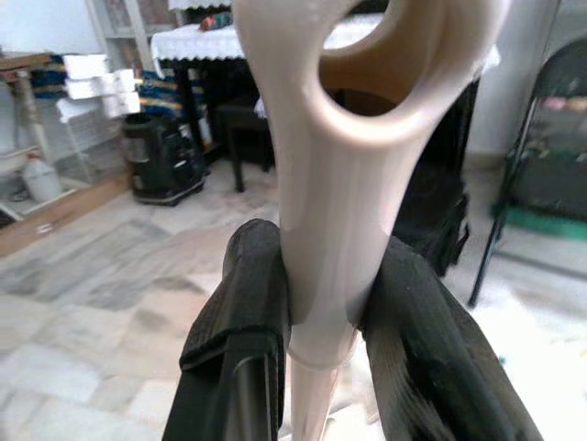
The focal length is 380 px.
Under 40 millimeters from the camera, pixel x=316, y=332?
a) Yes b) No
b
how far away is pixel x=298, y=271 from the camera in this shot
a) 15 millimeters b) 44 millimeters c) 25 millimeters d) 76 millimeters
d
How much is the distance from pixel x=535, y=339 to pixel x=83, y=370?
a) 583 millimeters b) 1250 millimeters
b
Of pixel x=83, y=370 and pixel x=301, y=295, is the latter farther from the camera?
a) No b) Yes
a
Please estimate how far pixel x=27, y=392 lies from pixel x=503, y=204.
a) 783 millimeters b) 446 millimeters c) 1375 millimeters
c
